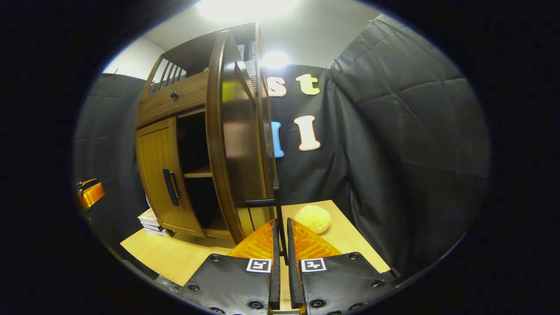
the spot at <311, 194> range from camera: 46.3in
the spot at <316, 122> rearward offset from the spot at <166, 145>: 31.4in
distance from camera to the spot at <288, 82>: 44.2in
larger camera distance the spot at <350, 148> or the spot at <274, 110>: the spot at <274, 110>
camera-to-spot at <300, 88> distance: 44.8in
d(the spot at <316, 122>, the spot at <350, 148>): 15.8in
